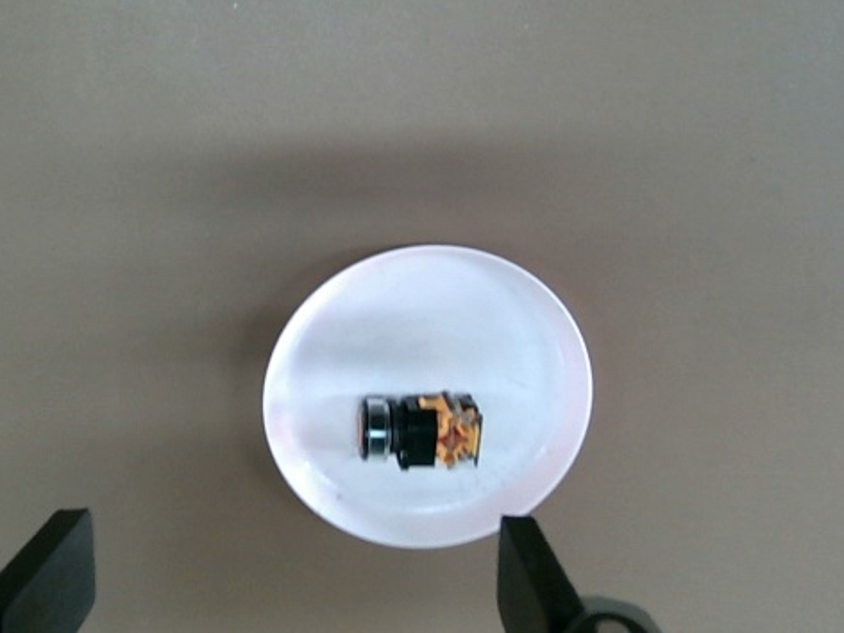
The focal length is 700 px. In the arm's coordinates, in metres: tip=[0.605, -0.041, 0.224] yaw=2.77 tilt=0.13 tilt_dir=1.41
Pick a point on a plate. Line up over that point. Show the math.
Plate: at (433, 313)
Going straight down, the gripper lands at: (312, 295)
Offset right in the image ≈ 0.067 m
Offset up in the image ≈ -0.016 m
Image right, in the arm's axes = (cos(yaw), sin(yaw)) = (cos(2.77), sin(2.77)) = (-0.932, 0.363)
Image up, in the arm's axes = (-sin(yaw), cos(yaw)) = (-0.363, -0.932)
Move = offset right × image right + offset up × image up = 0.067 × (-0.932, 0.363) + (-0.016) × (-0.363, -0.932) = (-0.057, 0.039) m
Target = tip + move = (0.605, -0.041) + (-0.057, 0.039) = (0.548, -0.002) m
Distance to move = √((-0.057)² + 0.039²) = 0.069 m
Lined up before moving (within 0.02 m)? 0.069 ≥ 0.02, so no
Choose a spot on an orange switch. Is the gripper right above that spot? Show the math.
Orange switch: at (422, 430)
Going straight down, the gripper lands at: (312, 295)
Offset right in the image ≈ 0.058 m
Offset up in the image ≈ -0.075 m
Image right, in the arm's axes = (cos(yaw), sin(yaw)) = (cos(2.77), sin(2.77)) = (-0.932, 0.363)
Image up, in the arm's axes = (-sin(yaw), cos(yaw)) = (-0.363, -0.932)
Move = offset right × image right + offset up × image up = 0.058 × (-0.932, 0.363) + (-0.075) × (-0.363, -0.932) = (-0.027, 0.091) m
Target = tip + move = (0.605, -0.041) + (-0.027, 0.091) = (0.578, 0.050) m
Distance to move = √((-0.027)² + 0.091²) = 0.095 m
Lined up (within 0.02 m)? 0.095 ≥ 0.02, so no
